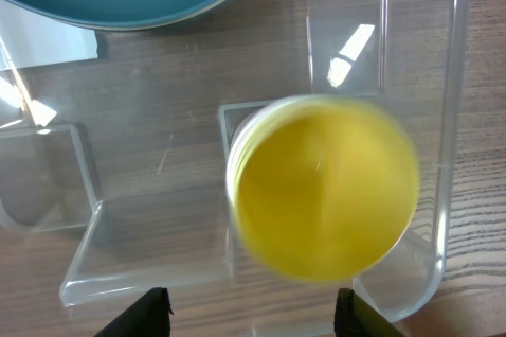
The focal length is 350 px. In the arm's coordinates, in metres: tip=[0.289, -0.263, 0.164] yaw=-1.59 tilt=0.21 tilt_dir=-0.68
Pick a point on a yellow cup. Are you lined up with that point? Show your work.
Yellow cup: at (286, 157)
Going straight down, the gripper lands at: (238, 233)
Gap right in the image ≈ 0.019 m
Gap up in the image ≈ 0.030 m
Image right, in the arm's axes = (cos(yaw), sin(yaw)) = (cos(-1.59), sin(-1.59)) = (-0.019, -1.000)
Image up, in the arm's axes = (-sin(yaw), cos(yaw)) = (1.000, -0.019)
Move = gap right × image right + gap up × image up = 0.019 × (-0.019, -1.000) + 0.030 × (1.000, -0.019) = (0.030, -0.020) m
New position = tip + move = (0.289, -0.263) + (0.030, -0.020) = (0.319, -0.283) m
Distance to move = √(0.030² + (-0.020)²) = 0.036 m
Lined up (within 0.02 m)? 0.036 ≥ 0.02, so no
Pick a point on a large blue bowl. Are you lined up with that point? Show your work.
Large blue bowl: at (109, 11)
Going straight down, the gripper lands at: (238, 233)
Gap right in the image ≈ -0.060 m
Gap up in the image ≈ 0.093 m
Image right, in the arm's axes = (cos(yaw), sin(yaw)) = (cos(-1.59), sin(-1.59)) = (-0.019, -1.000)
Image up, in the arm's axes = (-sin(yaw), cos(yaw)) = (1.000, -0.019)
Move = gap right × image right + gap up × image up = -0.060 × (-0.019, -1.000) + 0.093 × (1.000, -0.019) = (0.094, 0.058) m
New position = tip + move = (0.289, -0.263) + (0.094, 0.058) = (0.383, -0.205) m
Distance to move = √(0.094² + 0.058²) = 0.110 m
Lined up (within 0.02 m)? 0.110 ≥ 0.02, so no
